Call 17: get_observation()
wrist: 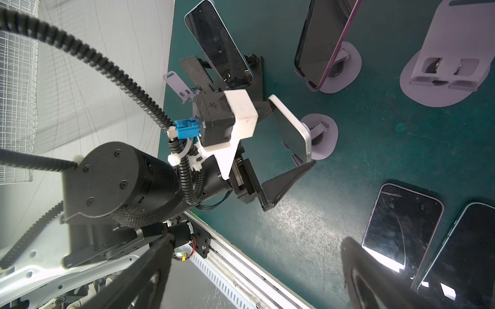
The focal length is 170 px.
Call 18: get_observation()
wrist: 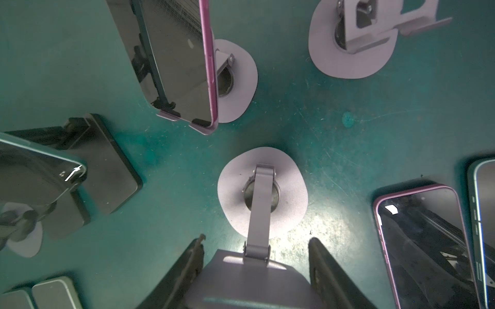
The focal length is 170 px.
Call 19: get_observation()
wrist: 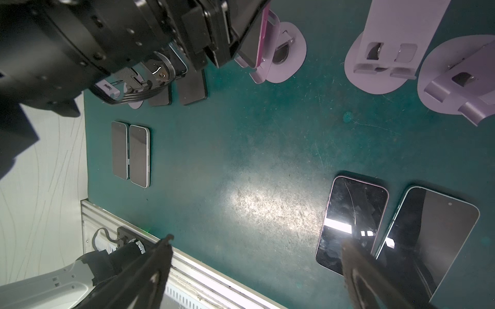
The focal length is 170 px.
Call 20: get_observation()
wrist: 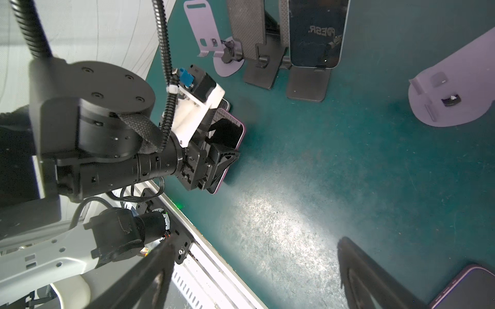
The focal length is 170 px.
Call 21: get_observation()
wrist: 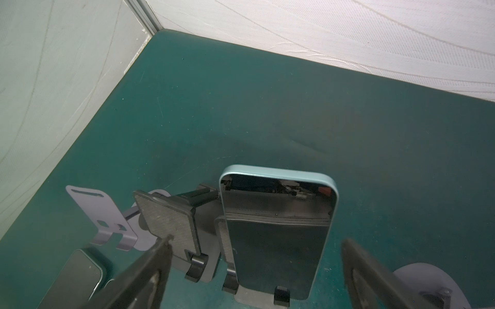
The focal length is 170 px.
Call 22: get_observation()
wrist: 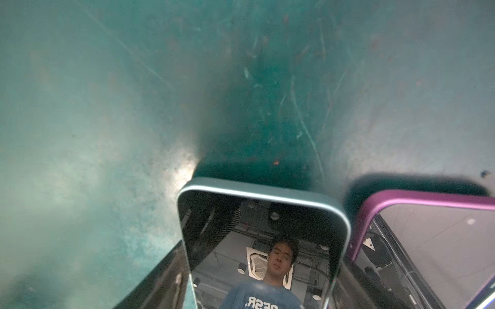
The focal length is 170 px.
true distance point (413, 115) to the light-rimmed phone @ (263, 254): 8.2 cm
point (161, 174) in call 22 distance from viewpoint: 8.3 cm
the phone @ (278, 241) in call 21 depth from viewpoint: 12.5 cm
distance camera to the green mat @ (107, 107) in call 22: 7.2 cm
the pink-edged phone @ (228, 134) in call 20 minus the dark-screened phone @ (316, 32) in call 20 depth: 9.0 cm
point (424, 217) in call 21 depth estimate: 22.7 cm
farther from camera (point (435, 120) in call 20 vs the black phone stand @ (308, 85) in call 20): the black phone stand @ (308, 85) in call 20
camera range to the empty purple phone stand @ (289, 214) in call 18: 16.2 cm
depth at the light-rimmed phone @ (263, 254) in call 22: 7.5 cm
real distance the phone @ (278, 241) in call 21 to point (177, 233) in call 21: 10.7 cm
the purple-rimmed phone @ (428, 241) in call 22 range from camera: 8.2 cm
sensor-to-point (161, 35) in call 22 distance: 6.2 cm
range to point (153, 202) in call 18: 22.6 cm
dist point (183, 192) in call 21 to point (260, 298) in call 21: 18.0 cm
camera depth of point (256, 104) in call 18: 19.5 cm
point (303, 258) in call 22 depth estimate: 7.3 cm
